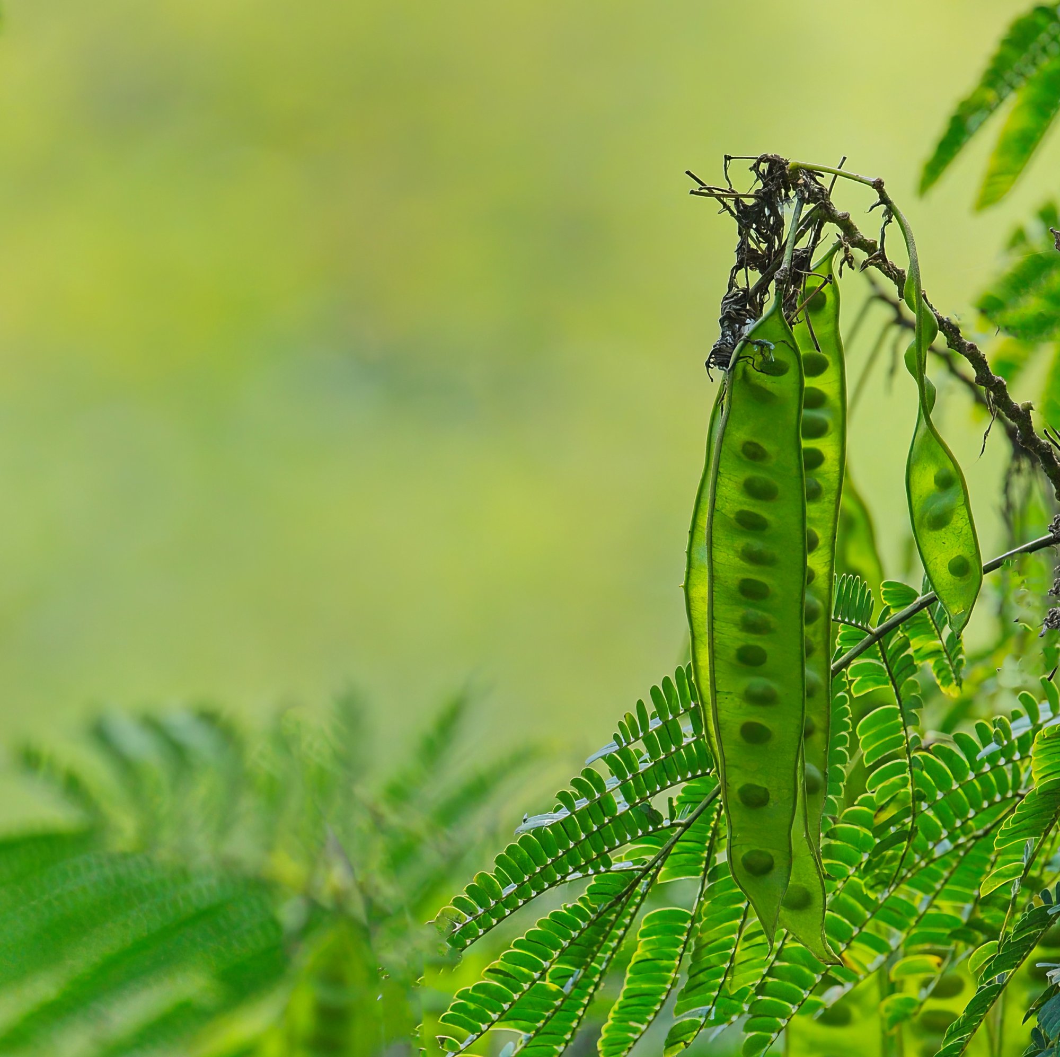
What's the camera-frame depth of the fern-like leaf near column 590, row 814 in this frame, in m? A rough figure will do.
Looks like 0.44 meters.
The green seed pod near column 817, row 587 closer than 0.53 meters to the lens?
Yes.
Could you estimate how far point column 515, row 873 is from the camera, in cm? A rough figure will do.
Point column 515, row 873 sits about 43 centimeters away.
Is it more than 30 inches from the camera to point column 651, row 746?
No.
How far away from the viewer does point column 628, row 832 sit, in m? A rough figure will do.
The camera is 0.44 meters from point column 628, row 832.
